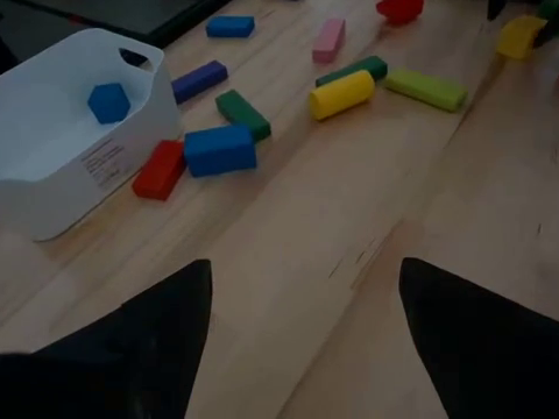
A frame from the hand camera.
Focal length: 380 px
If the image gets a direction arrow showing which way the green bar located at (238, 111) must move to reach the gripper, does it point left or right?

right

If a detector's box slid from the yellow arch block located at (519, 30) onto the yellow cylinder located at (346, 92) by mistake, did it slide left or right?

left

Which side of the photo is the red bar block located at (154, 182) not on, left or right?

right

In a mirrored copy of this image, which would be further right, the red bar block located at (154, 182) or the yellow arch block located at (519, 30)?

the red bar block

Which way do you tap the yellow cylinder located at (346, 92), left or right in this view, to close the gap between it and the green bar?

left

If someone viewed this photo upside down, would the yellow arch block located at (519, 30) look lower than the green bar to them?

yes

